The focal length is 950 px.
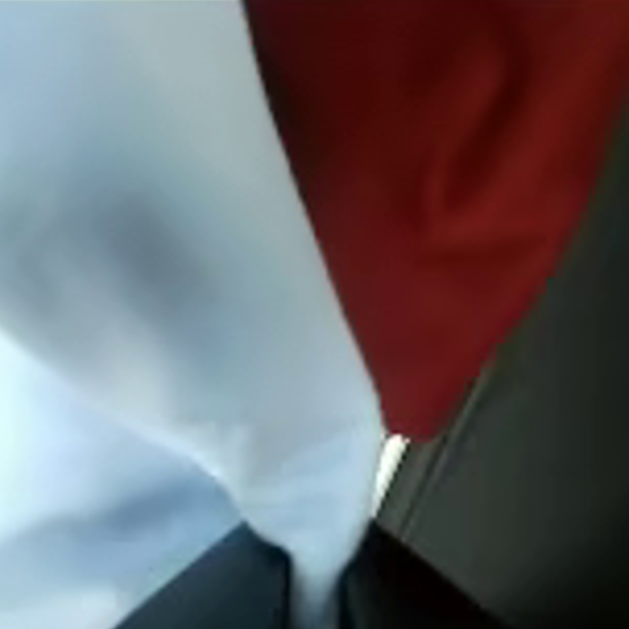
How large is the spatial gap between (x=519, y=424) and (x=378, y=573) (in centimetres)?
25.7

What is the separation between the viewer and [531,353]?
360mm

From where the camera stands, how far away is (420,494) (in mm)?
398

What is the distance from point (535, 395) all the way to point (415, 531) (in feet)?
0.280

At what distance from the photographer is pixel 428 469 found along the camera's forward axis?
0.392m

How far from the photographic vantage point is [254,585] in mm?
125

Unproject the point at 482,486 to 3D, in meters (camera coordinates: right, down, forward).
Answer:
(0.070, 0.071, 0.392)

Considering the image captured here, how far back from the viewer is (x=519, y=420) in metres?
0.374

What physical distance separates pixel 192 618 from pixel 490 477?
0.962ft

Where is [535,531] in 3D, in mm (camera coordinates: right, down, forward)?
(92, 90, 391)

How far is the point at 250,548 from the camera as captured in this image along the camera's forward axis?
0.139 metres

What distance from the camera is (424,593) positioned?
125mm

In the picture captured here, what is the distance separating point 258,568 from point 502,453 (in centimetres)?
26.7

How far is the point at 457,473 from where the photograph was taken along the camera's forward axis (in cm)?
39.2

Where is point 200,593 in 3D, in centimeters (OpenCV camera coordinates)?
(-1.5, 3.6, 12.0)

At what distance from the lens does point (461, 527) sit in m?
0.404
